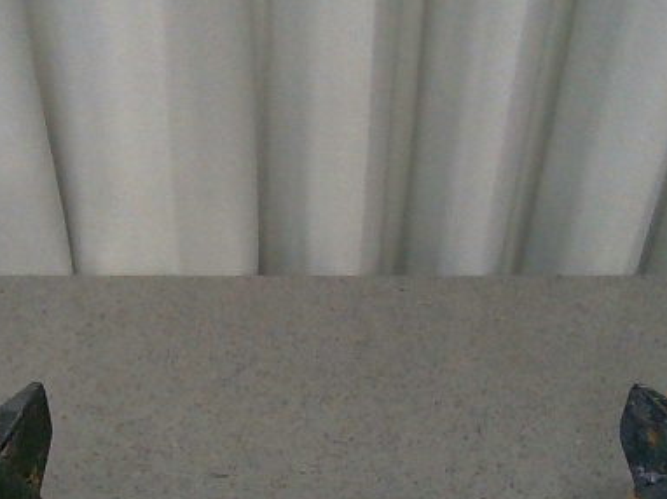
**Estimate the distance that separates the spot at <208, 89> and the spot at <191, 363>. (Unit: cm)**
21.5 cm

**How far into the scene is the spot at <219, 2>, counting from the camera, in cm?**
51.0 cm

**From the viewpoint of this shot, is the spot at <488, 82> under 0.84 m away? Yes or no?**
yes

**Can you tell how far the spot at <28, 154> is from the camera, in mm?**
554 mm

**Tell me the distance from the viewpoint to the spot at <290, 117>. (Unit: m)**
0.601 m

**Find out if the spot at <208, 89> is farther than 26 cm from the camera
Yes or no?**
yes

